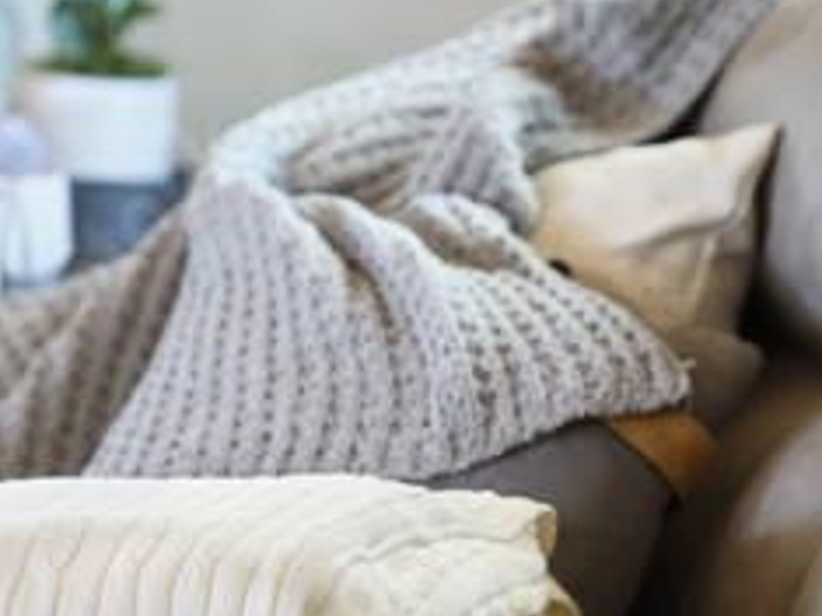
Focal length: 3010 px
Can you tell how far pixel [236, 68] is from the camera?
Approximately 322 cm
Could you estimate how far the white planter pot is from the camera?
Approximately 283 cm
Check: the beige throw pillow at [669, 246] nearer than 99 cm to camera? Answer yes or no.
No
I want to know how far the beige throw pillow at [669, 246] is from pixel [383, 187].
Approximately 25 cm
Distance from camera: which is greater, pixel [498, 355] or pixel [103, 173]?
Pixel [103, 173]
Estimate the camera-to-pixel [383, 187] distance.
Approximately 230 cm
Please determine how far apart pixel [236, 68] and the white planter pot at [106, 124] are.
Approximately 41 cm
